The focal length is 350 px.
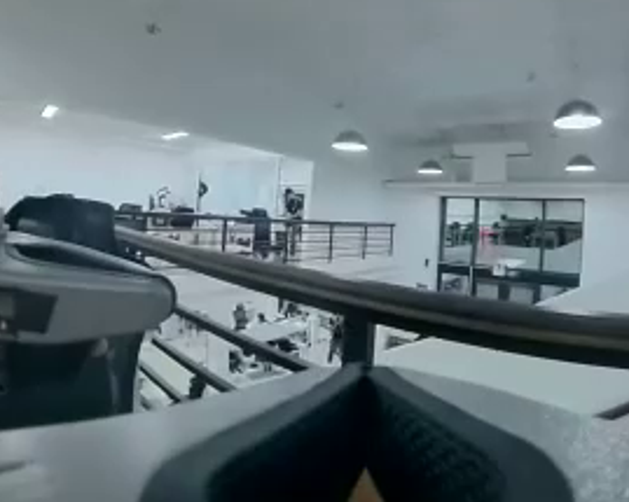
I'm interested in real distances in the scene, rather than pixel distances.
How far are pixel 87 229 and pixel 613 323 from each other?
1.15 meters

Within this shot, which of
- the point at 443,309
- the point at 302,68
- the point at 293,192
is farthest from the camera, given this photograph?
the point at 293,192

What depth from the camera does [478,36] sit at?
10.150 feet

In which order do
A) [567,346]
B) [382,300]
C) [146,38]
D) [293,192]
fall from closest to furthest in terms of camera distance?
[567,346] → [382,300] → [146,38] → [293,192]

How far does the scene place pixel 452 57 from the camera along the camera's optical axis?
3.53 m

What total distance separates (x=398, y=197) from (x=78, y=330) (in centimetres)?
720.1

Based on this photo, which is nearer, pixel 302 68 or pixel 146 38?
pixel 146 38

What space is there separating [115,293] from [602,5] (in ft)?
13.46

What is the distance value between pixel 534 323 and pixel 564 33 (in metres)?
3.93

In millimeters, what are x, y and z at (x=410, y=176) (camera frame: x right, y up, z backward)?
(1845, 1436, -6536)

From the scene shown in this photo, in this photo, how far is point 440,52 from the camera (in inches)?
137.70

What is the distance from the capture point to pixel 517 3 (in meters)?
2.49

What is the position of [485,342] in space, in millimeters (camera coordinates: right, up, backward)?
(276, -158, -541)

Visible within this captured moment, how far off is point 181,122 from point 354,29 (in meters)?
2.65

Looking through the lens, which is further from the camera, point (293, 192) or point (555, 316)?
point (293, 192)

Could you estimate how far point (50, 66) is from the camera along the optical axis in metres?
3.22

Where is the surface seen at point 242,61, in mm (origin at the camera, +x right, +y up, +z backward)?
(-959, 2319, -4011)

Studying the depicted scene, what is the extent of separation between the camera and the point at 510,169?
5410mm

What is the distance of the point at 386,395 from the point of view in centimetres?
9.3

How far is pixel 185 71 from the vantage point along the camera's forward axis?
12.896 feet

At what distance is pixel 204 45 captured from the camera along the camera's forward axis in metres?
3.63

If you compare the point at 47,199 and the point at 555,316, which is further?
the point at 47,199

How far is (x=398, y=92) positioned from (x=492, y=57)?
1441mm
